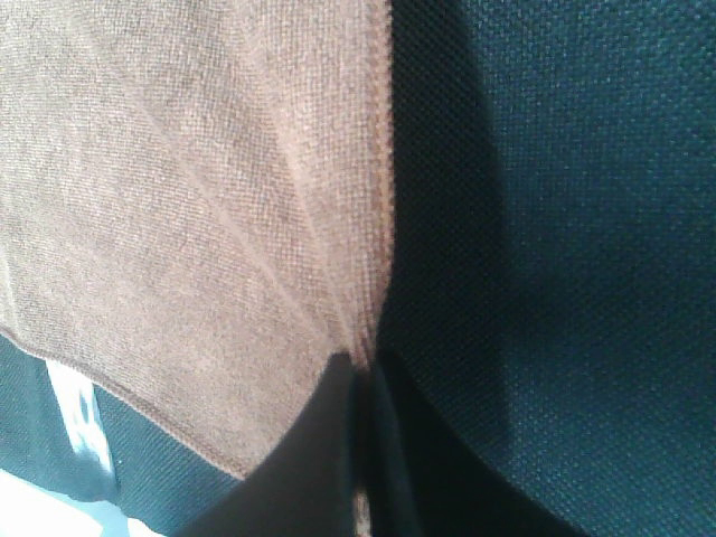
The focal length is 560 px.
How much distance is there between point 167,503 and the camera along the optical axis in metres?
0.21

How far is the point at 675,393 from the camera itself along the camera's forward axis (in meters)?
0.12

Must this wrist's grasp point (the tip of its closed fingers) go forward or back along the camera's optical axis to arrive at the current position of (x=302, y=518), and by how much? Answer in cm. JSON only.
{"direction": "back", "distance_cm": 5.8}

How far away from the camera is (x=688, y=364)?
116mm

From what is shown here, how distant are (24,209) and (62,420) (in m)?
0.09

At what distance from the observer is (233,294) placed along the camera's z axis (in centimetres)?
16.2

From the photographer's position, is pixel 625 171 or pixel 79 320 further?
pixel 79 320

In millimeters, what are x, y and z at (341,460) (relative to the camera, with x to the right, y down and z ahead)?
(-2, 29, 77)

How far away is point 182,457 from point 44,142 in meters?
0.12

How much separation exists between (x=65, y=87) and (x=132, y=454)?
0.14 meters

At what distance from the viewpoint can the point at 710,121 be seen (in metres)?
0.10

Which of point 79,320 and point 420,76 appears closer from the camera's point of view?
point 420,76

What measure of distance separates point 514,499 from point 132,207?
0.14 m

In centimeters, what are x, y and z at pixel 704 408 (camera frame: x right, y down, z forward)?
(7.1, 3.3, 11.7)

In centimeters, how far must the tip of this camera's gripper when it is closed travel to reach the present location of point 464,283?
3.7

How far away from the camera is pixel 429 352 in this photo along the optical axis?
14.2cm

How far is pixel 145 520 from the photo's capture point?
0.742 feet

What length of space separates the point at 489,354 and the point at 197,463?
12.2cm

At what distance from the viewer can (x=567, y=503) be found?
13.6 centimetres

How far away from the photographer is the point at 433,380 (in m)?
0.14

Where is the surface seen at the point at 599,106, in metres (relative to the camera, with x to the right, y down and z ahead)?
(0.047, -0.028, 0.111)

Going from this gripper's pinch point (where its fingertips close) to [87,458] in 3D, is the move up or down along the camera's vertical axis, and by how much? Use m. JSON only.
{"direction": "down", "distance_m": 0.055}

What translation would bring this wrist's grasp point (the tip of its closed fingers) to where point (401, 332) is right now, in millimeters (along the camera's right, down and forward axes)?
(11, -10, 23)

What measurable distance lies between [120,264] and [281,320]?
0.06 m

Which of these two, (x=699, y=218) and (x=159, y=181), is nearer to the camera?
(x=699, y=218)
